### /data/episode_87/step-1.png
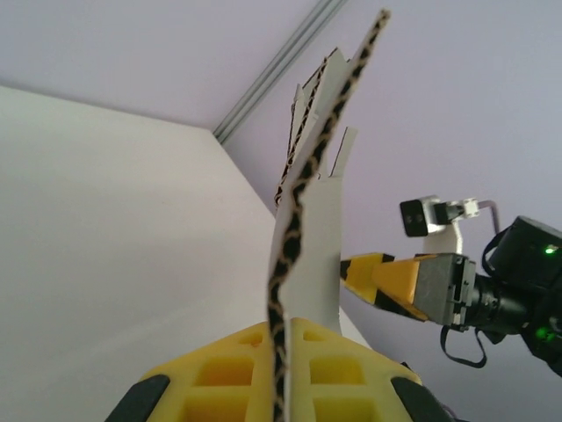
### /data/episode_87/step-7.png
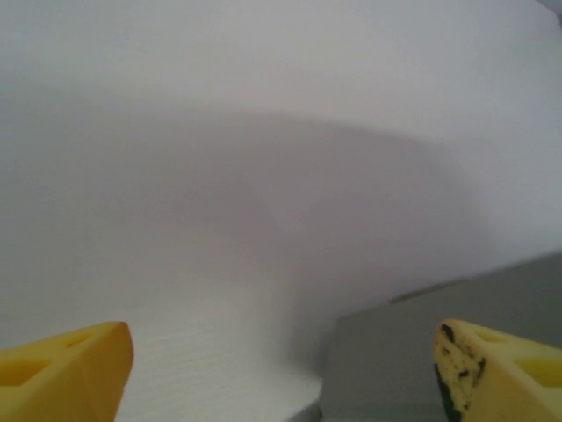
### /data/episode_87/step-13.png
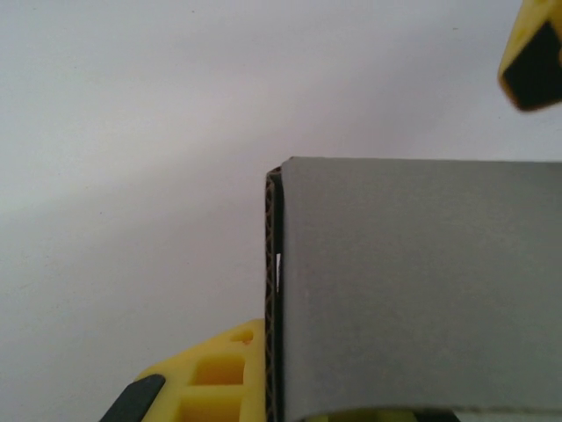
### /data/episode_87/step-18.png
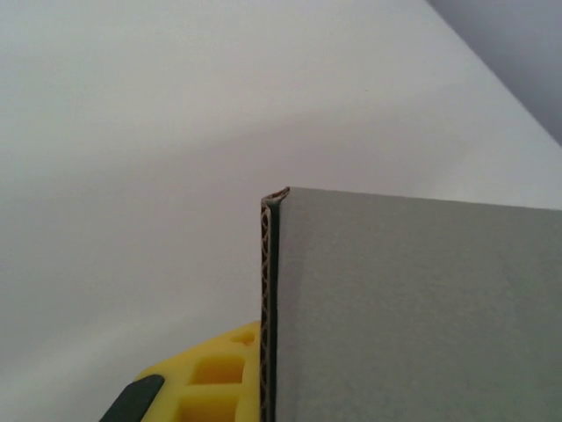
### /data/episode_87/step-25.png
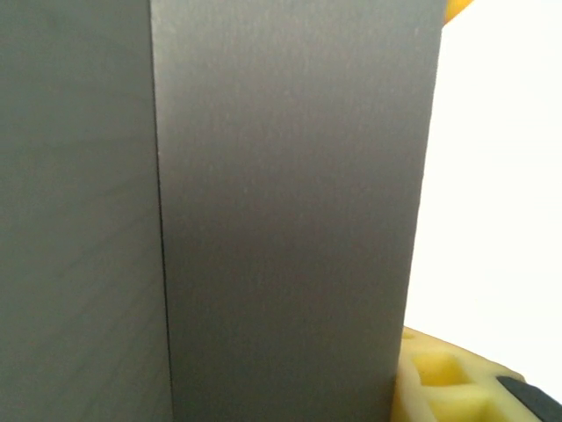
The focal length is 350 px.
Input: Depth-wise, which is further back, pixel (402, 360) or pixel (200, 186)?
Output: I think pixel (402, 360).
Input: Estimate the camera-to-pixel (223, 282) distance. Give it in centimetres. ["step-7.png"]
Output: Looks like 16.1 centimetres.
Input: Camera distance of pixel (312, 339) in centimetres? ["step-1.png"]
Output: About 8.2 centimetres.
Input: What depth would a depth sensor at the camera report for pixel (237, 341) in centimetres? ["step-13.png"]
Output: 7.8 centimetres or so.
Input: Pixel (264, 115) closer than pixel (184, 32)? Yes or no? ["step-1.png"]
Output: no
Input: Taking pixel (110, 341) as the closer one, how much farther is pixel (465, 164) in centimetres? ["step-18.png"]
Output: 22.6 centimetres more distance.
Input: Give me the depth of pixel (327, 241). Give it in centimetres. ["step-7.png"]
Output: That's 20.0 centimetres.
